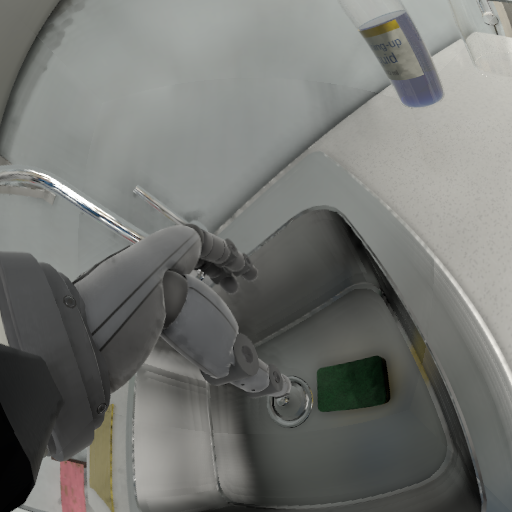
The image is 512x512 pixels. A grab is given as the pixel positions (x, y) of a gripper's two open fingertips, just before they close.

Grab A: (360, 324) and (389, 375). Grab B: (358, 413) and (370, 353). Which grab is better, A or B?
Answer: B

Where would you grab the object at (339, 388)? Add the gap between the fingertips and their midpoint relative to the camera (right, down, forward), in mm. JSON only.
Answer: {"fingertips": [[352, 356], [357, 415]], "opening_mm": 86, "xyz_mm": [135, 176, 253]}

